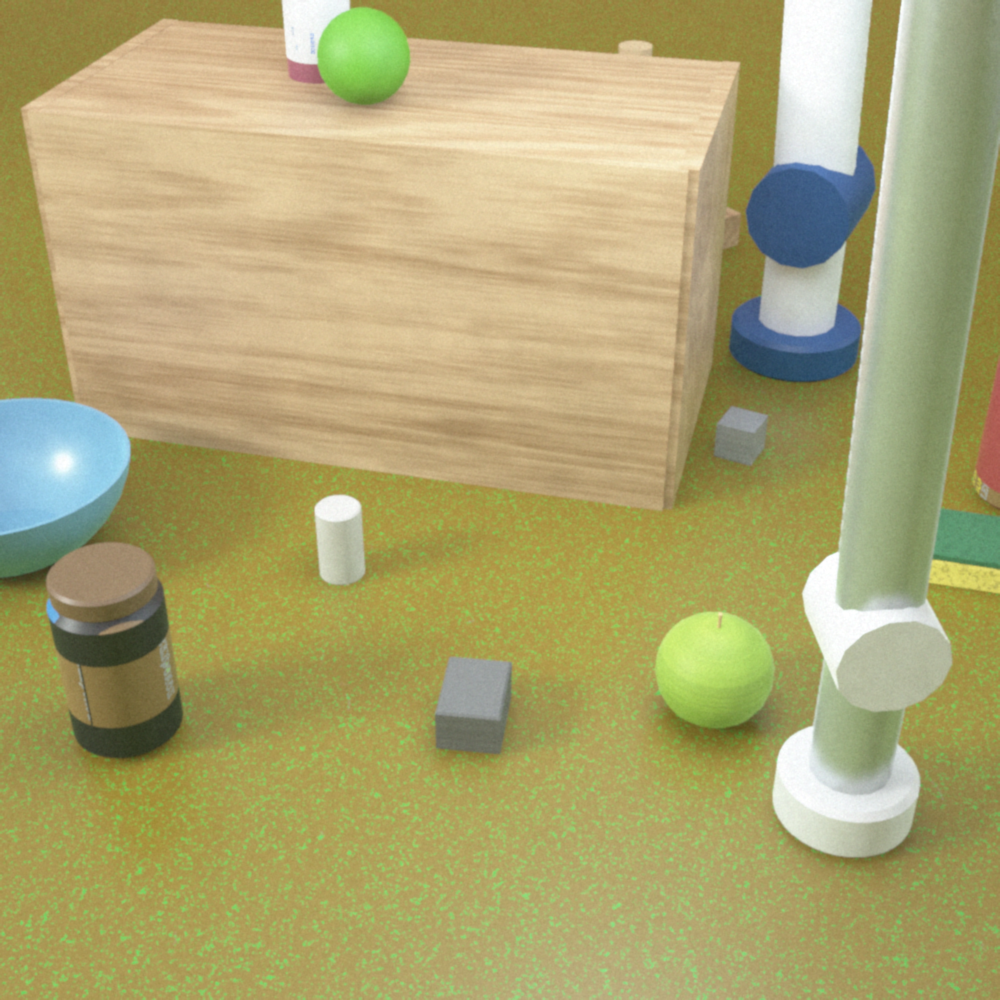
In this photo, does the cylinder at (340,539) lie less than 70 centimetres from the point the shot was taken from?
(1) No
(2) Yes
(1) No
Please determine whether pixel (142,474) is closer to the camera than pixel (709,757).
(1) Yes
(2) No
(2) No
Can you tell how far the ball at (363,56) is from the camera?
(1) 42.3 centimetres
(2) 65.3 centimetres
(3) 156.1 centimetres
(4) 101.0 centimetres
(4) 101.0 centimetres
Estimate the distance between the camera and the block at (473,705).
(1) 48.5 centimetres
(2) 155.7 centimetres
(3) 86.9 centimetres
(4) 279.0 centimetres
(3) 86.9 centimetres
Is the camera more than 170 centimetres away from pixel (890,682)?
(1) No
(2) Yes
(1) No
Assess if pixel (145,32) is at a larger distance from the camera than pixel (179,874).
(1) Yes
(2) No
(1) Yes
Check which of pixel (48,638) and pixel (760,171) is farther from the camera.
(1) pixel (760,171)
(2) pixel (48,638)
(1) pixel (760,171)
